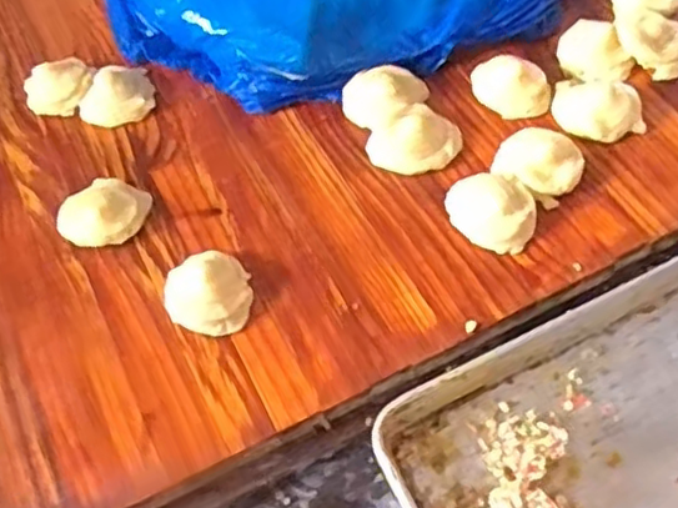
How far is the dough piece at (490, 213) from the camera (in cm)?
73.9
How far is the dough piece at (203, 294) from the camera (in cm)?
71.5
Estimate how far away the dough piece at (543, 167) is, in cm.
76.7
